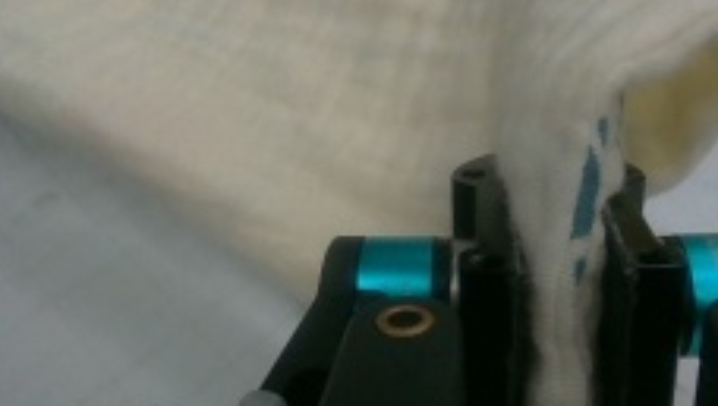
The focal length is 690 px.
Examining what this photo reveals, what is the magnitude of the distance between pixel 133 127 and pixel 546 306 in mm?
104

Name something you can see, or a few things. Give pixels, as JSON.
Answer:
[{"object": "cloth", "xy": [278, 48]}]

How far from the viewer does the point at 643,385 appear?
74mm

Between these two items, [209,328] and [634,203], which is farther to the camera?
[209,328]

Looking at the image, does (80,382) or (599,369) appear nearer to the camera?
(599,369)

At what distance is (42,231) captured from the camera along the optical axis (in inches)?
9.42

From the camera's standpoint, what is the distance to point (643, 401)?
0.07 metres

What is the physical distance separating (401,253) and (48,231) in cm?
18.5

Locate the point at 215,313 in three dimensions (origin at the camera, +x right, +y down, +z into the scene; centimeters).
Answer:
(-3.8, 3.1, 20.0)

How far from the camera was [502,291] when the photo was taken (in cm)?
7.7

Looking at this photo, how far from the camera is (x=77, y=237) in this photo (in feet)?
0.77

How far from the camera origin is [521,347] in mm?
80

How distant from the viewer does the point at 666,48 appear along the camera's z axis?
83 millimetres

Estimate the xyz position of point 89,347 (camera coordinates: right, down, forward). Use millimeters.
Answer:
(-71, 39, 200)

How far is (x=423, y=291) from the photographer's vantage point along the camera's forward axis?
0.08 metres

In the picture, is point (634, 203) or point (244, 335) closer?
point (634, 203)

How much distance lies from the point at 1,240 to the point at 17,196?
2.2cm

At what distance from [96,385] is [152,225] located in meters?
0.06
